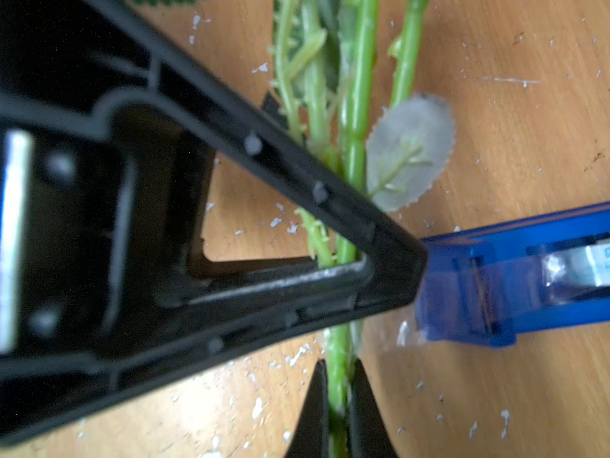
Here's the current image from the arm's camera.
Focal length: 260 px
(1) Range to the spot at pixel x=492, y=47 (centimeters)?
Solution: 20.2
(2) Range to the spot at pixel x=554, y=289 (centimeters)?
Solution: 11.6
(3) Range to the spot at pixel x=554, y=72 (centimeters)?
Solution: 20.0
(4) Range to the spot at pixel x=153, y=429 (centimeters)?
Solution: 15.9
(5) Range to the spot at pixel x=201, y=429 (centimeters)?
Solution: 15.9
